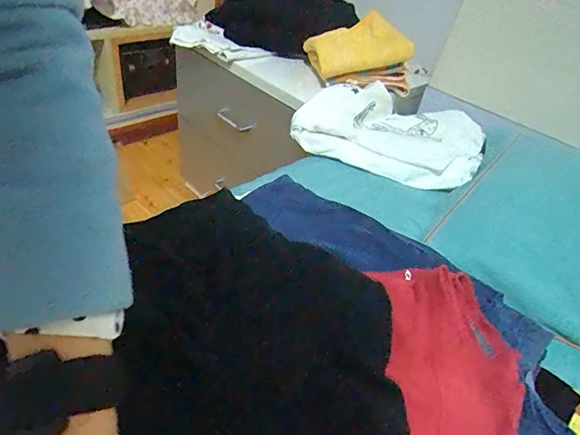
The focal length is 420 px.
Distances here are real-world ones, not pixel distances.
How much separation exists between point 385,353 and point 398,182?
42.4 centimetres

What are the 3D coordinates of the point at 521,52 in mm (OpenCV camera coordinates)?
(310, -221, 561)

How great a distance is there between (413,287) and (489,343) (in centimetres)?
7.2

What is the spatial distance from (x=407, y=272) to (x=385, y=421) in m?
0.153

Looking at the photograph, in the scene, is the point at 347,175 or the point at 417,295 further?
the point at 347,175

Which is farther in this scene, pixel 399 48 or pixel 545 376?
pixel 399 48

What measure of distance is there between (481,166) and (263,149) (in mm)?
471

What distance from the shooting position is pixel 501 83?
2.392 feet

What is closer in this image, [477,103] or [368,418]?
[368,418]

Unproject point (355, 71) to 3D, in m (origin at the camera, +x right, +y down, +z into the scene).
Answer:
(0.136, -0.302, 0.868)

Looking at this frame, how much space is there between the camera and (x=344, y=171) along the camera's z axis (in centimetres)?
68.7

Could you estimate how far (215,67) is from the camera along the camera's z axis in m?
0.967

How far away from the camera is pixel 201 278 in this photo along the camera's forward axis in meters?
0.329

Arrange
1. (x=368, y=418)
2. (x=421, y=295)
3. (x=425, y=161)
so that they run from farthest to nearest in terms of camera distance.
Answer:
(x=425, y=161)
(x=421, y=295)
(x=368, y=418)

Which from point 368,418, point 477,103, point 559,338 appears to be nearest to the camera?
point 368,418

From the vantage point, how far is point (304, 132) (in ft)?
2.310

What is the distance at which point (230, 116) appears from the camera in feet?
3.303

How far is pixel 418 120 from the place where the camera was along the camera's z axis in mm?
819

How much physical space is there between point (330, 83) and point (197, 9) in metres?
0.959

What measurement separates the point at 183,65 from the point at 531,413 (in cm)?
102.5

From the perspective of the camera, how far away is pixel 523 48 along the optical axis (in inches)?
21.27

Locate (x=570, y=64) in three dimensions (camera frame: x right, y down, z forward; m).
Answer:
(0.338, -0.184, 0.504)

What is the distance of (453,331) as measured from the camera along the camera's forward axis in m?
0.334
